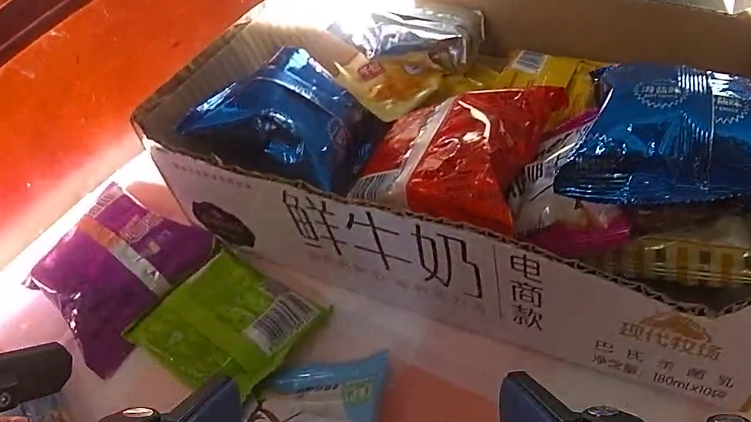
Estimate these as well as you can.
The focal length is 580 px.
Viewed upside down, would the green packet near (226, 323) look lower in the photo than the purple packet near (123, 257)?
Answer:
No.
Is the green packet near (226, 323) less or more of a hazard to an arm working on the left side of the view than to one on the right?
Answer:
More.
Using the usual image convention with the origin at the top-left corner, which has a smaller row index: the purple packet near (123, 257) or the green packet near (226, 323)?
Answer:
The purple packet.
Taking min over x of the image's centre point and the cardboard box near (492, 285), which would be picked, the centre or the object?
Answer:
The centre.
